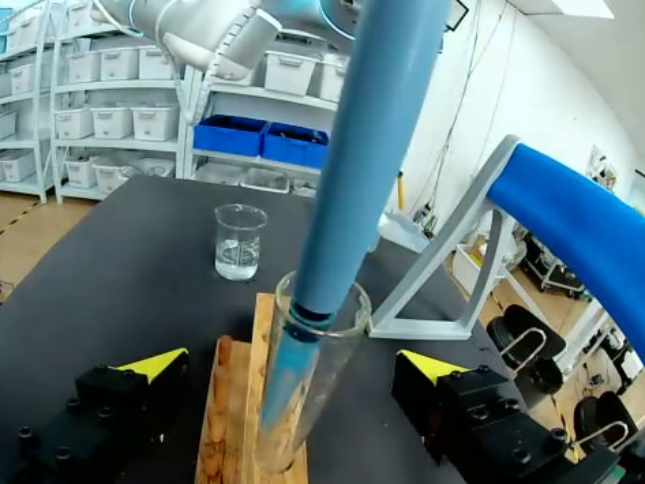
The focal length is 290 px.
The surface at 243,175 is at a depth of 2.0 meters.
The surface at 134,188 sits 0.5 meters from the camera.
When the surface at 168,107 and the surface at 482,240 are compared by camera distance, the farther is the surface at 482,240.
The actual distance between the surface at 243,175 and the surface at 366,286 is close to 1.8 meters.
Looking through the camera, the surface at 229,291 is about 0.3 meters away.
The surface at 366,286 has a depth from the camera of 0.4 meters.
